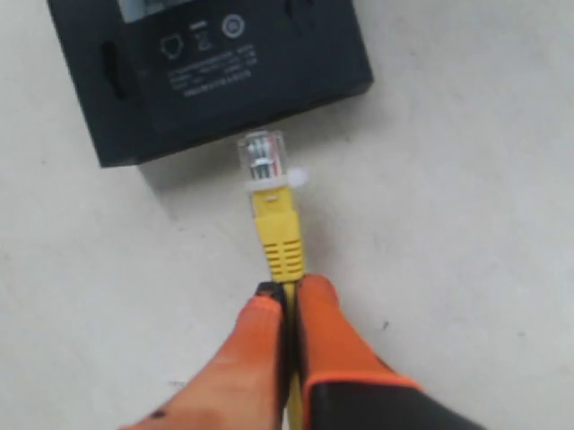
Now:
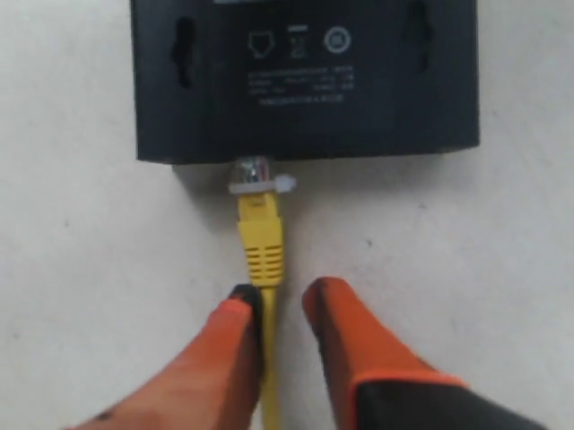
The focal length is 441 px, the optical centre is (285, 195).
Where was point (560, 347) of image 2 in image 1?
[473, 264]
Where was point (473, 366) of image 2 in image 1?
[395, 281]
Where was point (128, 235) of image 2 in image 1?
[94, 170]
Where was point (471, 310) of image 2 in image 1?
[392, 231]
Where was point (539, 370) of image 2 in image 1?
[454, 284]
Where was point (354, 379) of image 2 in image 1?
on the gripper
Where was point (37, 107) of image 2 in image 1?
[12, 58]
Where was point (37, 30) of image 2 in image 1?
out of view
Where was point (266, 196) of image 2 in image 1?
moved
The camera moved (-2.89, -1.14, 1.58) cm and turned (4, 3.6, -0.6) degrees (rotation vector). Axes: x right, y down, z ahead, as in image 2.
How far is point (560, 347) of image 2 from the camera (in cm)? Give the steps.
In image 1: (473, 264)
Lens distortion: small
Corrected for the turn = (473, 264) rotated by (-4, -3.6, 0.6) degrees = (442, 296)
Shift in x = 442 − 560 = -118 px
Pixels from centre = 442 − 285 = 157 px
Depth = (focal length × move right − pixels from centre × move ahead) ÷ shift = (441 × (-2.89) − 157 × 1.58) ÷ (-118) = (-1274.49 − 248.06) ÷ (-118) = -1522.55 ÷ (-118) = 12.9 cm
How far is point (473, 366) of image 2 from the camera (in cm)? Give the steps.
In image 1: (395, 281)
Lens distortion: small
Corrected for the turn = (395, 281) rotated by (-4, -3.6, 0.6) degrees = (366, 313)
Shift in x = 366 − 473 = -107 px
Pixels from centre = 366 − 285 = 81 px
Depth = (focal length × move right − pixels from centre × move ahead) ÷ shift = (441 × (-2.89) − 81 × 1.58) ÷ (-107) = (-1274.49 − 127.98) ÷ (-107) = -1402.47 ÷ (-107) = 13.1 cm
